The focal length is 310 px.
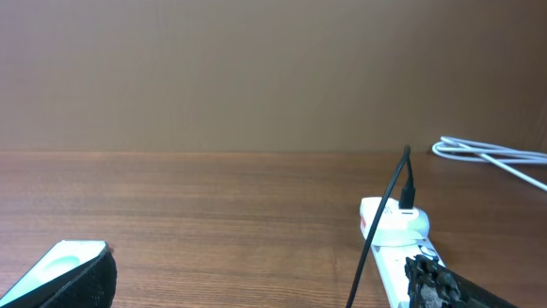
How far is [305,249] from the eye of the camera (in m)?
0.37

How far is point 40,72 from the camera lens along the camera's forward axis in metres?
0.59

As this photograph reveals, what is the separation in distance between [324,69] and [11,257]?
55.2cm

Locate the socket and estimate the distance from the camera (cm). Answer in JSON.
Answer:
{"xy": [394, 236], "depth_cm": 34.0}

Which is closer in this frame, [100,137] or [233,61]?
[233,61]

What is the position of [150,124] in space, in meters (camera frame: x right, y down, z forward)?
(-0.259, -0.061, 0.633)

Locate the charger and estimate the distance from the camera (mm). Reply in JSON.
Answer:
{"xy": [361, 272], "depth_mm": 330}

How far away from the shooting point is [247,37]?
55.6 cm

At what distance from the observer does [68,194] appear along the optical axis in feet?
1.62

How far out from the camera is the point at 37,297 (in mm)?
63

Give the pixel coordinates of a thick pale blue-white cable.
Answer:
(492, 155)

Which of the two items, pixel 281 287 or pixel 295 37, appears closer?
pixel 281 287

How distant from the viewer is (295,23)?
545 mm

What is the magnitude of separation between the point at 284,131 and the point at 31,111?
53.8 cm

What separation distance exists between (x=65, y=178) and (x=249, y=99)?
1.222ft

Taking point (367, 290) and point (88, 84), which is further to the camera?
point (88, 84)

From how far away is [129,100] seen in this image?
611mm

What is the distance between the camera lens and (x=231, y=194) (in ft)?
1.61

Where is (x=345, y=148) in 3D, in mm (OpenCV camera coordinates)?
(151, -12, 646)

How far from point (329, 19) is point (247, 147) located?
0.29 m
